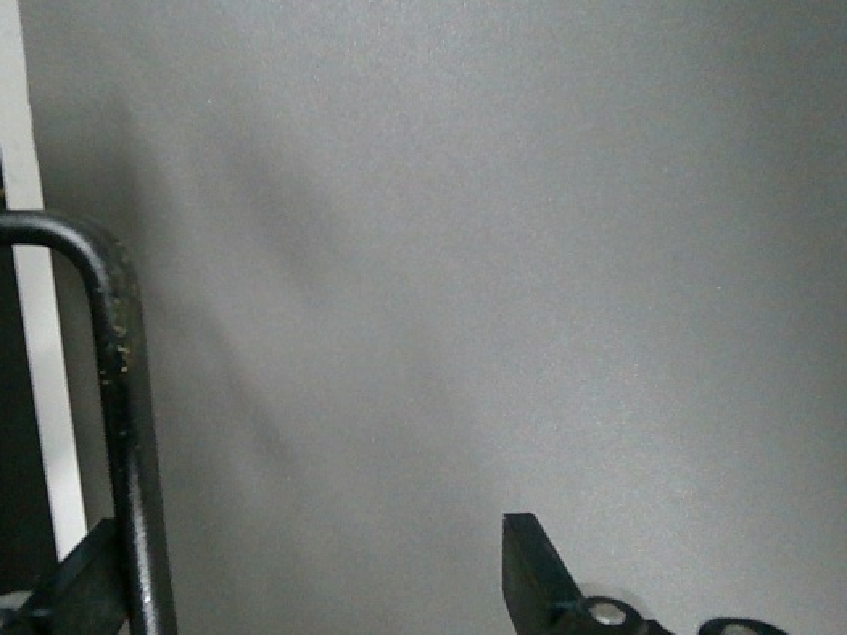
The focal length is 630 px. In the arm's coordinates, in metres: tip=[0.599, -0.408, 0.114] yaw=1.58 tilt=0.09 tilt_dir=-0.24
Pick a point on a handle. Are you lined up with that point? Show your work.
Handle: at (116, 411)
Where the gripper would land: (346, 405)
Gap right in the picture: about -0.040 m
Gap up in the picture: about 0.049 m
Picture right, in the arm's axes = (cos(yaw), sin(yaw)) = (cos(1.58), sin(1.58)) = (-0.009, 1.000)
Picture up, in the arm's axes = (-sin(yaw), cos(yaw)) = (-1.000, -0.009)
Move = gap right * picture right + gap up * picture up = -0.040 * (-0.009, 1.000) + 0.049 * (-1.000, -0.009) = (-0.049, -0.040) m
New position = tip + move = (0.599, -0.408) + (-0.049, -0.040) = (0.550, -0.448) m
Distance to move = sqrt((-0.049)^2 + (-0.040)^2) = 0.063 m
Lined up (within 0.02 m)? 0.063 >= 0.02, so no
